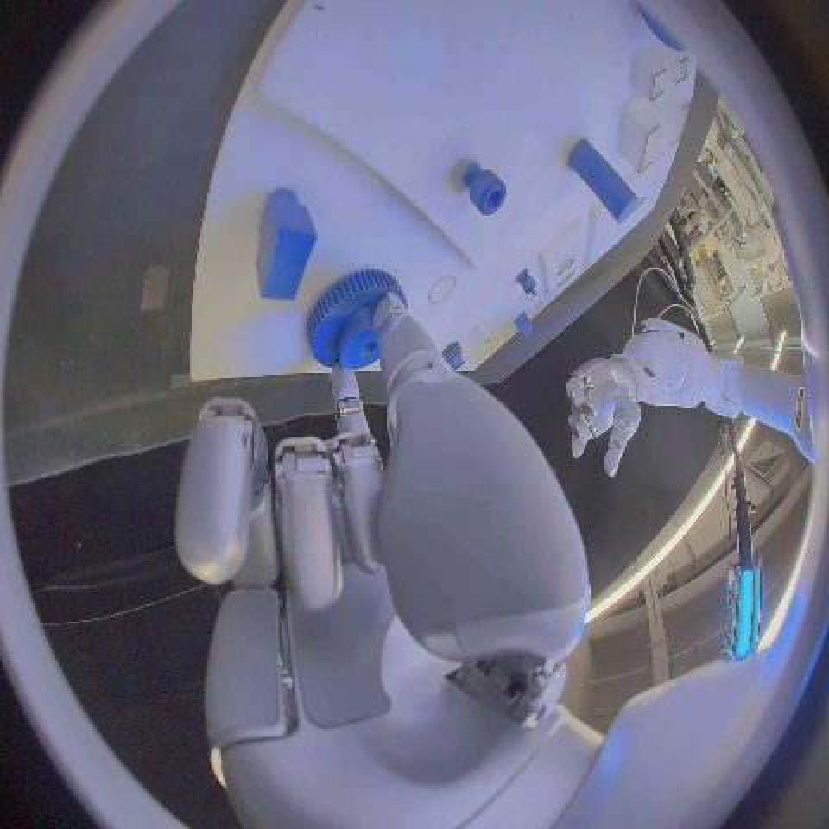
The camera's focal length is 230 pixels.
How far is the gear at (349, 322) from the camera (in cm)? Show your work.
Physical size ~ 5.4 cm
Edge pixels: (328, 366), (376, 270)
Size in pixels = sqrt((376 - 328)**2 + (366 - 270)**2) = 107 px
Depth = focal length * physical size / size in pixels = 230 * 5.4 / 107 = 11.6 cm
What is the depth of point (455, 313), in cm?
19.8
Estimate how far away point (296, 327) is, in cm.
11.7
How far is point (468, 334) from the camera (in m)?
0.253
